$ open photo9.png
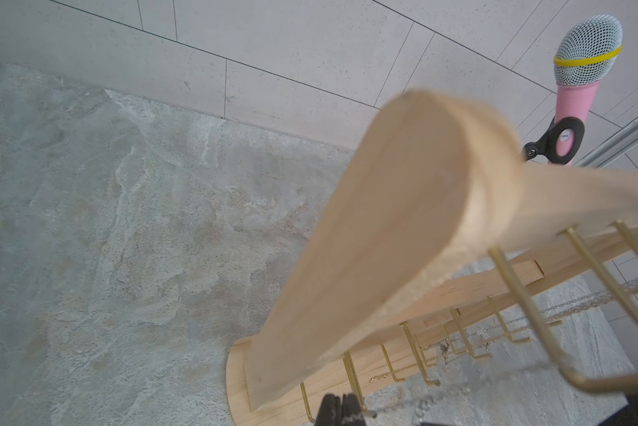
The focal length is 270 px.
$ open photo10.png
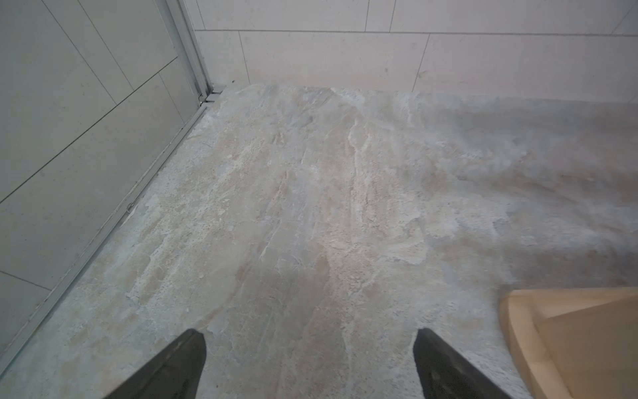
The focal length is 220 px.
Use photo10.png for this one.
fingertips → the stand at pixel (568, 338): 16 centimeters.
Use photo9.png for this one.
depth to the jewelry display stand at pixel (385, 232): 5 centimeters.
